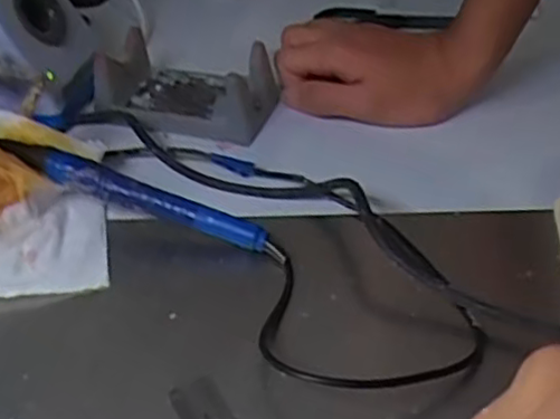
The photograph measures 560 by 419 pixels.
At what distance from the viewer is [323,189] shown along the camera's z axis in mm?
410

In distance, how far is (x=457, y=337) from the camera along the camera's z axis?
338 millimetres

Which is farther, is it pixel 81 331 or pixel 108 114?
pixel 108 114

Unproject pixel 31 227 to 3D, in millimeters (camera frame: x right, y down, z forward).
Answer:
(-130, 9, 388)

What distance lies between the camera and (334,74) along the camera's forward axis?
488mm

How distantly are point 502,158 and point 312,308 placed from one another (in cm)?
19.4

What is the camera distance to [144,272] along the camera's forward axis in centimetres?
37.8

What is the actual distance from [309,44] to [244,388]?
0.272m

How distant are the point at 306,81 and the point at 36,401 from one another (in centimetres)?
27.5

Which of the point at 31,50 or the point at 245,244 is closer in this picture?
the point at 245,244

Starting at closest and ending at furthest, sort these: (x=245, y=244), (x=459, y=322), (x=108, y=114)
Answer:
(x=459, y=322) → (x=245, y=244) → (x=108, y=114)

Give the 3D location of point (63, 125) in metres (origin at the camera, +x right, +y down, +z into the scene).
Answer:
(-0.140, -0.054, 0.478)

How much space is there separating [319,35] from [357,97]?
60mm

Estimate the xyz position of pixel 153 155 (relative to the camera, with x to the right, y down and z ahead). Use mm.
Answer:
(-76, -32, 443)

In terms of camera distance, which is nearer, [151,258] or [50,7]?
[151,258]

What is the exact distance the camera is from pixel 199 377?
0.315 metres

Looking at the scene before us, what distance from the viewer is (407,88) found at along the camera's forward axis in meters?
0.473

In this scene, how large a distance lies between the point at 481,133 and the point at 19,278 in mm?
289

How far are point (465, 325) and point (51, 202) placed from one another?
9.13 inches

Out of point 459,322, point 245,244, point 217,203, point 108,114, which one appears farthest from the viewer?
point 108,114

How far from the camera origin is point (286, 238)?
401 millimetres

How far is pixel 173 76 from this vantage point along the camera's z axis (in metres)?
0.516

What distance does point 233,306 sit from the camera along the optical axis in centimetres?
35.5
